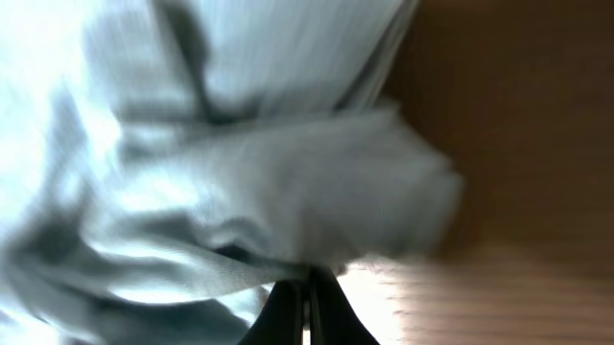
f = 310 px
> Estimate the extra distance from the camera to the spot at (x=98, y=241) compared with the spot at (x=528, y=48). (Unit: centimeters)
The spot at (x=98, y=241) sits 4.4 centimeters further back.
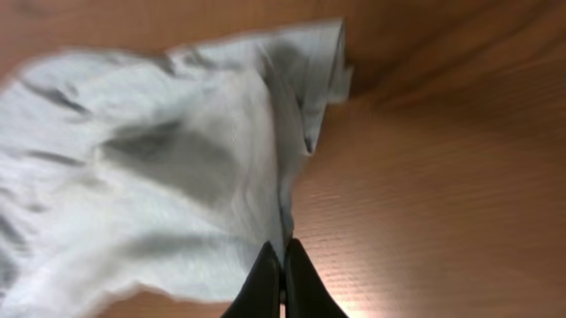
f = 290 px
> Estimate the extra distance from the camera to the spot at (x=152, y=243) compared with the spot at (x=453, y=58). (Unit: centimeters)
The spot at (x=152, y=243) sits 7.6 centimeters further back.
